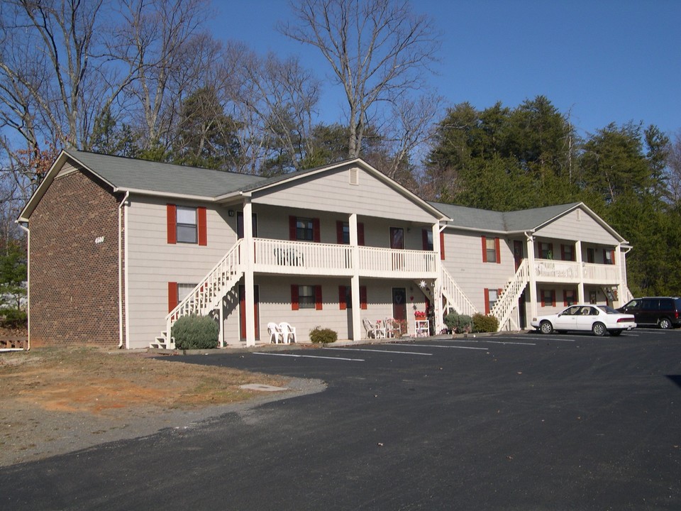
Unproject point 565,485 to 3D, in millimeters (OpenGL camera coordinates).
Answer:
(2132, -2179, -6766)

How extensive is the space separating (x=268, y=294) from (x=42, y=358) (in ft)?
29.5

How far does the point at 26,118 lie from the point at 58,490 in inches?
1479

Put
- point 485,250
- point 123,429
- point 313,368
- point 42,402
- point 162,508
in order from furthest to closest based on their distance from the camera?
point 485,250 > point 313,368 > point 42,402 > point 123,429 > point 162,508

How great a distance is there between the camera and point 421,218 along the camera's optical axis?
3066 cm

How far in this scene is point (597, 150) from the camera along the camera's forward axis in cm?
6569

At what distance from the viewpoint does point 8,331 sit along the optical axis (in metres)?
29.9

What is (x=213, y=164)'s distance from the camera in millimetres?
42844

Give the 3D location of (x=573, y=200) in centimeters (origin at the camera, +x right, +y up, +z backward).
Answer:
(1717, 405, -5250)

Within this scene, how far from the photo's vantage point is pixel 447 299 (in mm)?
31406

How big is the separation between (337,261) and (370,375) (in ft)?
39.8

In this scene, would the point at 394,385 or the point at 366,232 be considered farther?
the point at 366,232

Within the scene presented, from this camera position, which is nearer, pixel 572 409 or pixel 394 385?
pixel 572 409

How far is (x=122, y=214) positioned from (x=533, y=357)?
43.6 ft

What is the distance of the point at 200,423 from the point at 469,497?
4878mm

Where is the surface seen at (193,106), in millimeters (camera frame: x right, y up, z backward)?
(-9762, 9903, -47250)

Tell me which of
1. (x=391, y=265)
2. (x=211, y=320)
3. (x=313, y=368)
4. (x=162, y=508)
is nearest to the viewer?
(x=162, y=508)

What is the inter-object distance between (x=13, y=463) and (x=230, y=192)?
1686cm

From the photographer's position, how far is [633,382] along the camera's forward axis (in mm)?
13906

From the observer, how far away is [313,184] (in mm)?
26578

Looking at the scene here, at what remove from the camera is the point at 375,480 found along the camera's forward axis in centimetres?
703

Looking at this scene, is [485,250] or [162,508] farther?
[485,250]

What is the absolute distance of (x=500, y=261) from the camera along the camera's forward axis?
36750 millimetres
